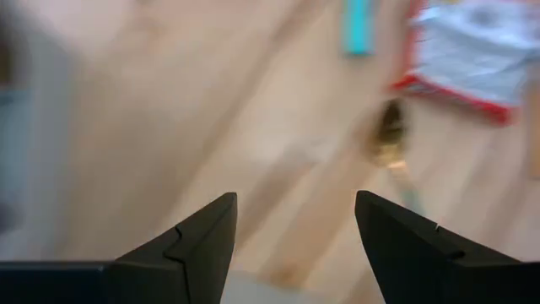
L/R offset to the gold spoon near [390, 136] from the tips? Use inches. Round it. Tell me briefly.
Around 4in right.
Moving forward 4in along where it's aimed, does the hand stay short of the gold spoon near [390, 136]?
Yes
